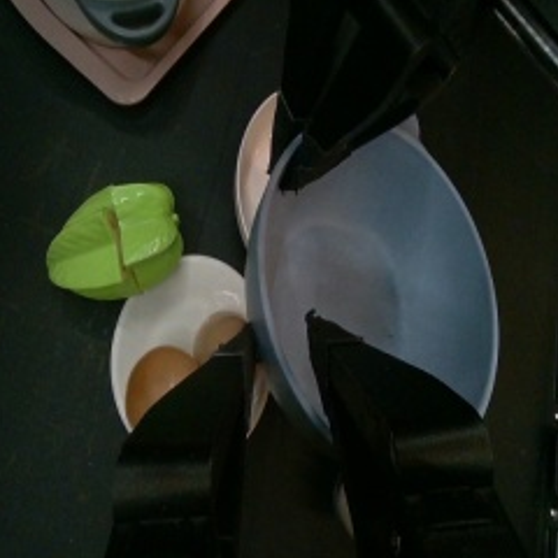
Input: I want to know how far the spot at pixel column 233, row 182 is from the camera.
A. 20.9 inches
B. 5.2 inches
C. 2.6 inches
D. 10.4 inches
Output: D. 10.4 inches
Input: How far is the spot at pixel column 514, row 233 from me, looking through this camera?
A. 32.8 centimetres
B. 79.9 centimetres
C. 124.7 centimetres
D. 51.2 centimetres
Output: A. 32.8 centimetres
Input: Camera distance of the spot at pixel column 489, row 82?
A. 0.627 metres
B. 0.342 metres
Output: B. 0.342 metres
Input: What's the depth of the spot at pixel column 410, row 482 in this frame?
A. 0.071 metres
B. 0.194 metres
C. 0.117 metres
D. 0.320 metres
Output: A. 0.071 metres
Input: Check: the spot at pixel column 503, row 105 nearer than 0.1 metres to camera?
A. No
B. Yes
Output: A. No
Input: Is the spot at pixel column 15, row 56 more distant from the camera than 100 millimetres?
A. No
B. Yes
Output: B. Yes
